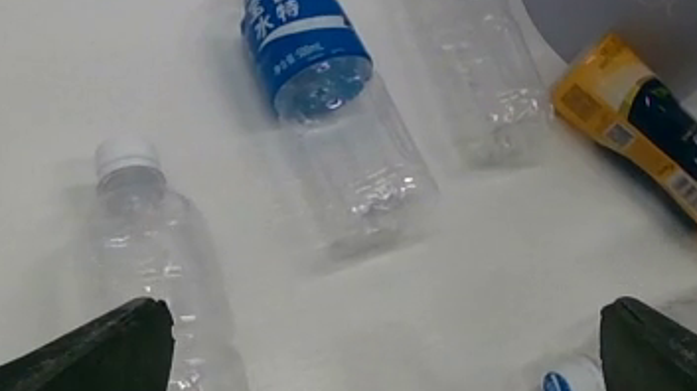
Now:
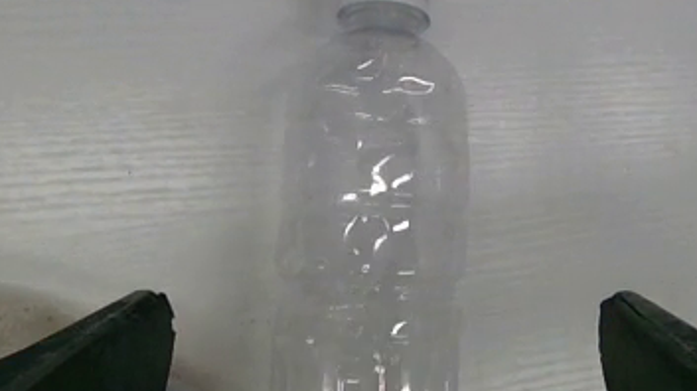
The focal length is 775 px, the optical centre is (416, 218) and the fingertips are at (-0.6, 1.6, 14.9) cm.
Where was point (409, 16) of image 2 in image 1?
[149, 172]
